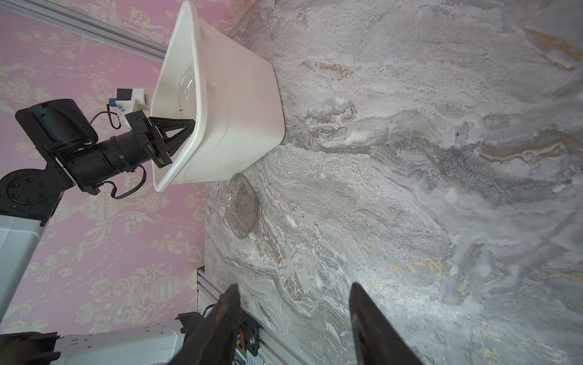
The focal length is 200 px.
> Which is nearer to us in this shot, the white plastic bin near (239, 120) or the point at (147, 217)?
The white plastic bin near (239, 120) is the nearer one.
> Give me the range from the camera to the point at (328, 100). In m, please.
Its depth is about 0.342 metres.
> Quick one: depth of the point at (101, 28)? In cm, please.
It's roughly 59.5 centimetres from the lens.
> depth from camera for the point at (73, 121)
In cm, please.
31.9 centimetres from the camera.
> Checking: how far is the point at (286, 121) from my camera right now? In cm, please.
41.7 centimetres, roughly.
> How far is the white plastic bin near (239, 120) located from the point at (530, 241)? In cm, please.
My estimate is 36.4 centimetres.
